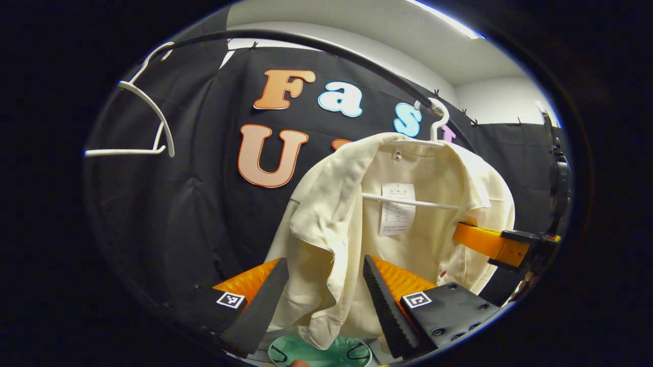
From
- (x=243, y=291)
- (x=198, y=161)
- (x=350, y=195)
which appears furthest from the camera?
(x=198, y=161)

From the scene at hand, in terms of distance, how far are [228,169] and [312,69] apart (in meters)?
0.779

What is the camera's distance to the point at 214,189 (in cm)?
70.1

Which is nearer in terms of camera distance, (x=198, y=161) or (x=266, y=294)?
(x=266, y=294)

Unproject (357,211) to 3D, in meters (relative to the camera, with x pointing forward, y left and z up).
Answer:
(0.204, -0.042, -0.039)

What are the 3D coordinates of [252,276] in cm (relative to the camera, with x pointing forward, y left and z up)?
(9.7, 5.5, -7.8)

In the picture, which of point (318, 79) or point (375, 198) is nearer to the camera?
point (375, 198)

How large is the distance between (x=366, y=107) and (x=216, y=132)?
79.8 centimetres

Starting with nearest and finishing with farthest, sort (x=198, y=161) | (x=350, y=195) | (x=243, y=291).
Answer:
1. (x=243, y=291)
2. (x=350, y=195)
3. (x=198, y=161)

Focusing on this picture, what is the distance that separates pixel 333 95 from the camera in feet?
2.355

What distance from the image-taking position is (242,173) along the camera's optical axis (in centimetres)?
69.5

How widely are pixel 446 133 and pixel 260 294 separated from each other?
3.586 ft

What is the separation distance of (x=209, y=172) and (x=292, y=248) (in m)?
0.713

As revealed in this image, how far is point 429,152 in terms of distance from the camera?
210mm

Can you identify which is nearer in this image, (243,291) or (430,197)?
(243,291)

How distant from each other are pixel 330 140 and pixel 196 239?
889mm

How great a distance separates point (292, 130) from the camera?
69.9cm

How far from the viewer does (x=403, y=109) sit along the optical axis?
0.753 meters

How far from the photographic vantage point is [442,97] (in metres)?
0.723

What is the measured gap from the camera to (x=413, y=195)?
0.701ft

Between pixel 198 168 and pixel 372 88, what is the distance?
1057 millimetres

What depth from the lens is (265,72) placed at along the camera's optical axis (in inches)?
25.59

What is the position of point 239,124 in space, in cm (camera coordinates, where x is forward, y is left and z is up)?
(66.8, 42.0, 33.8)
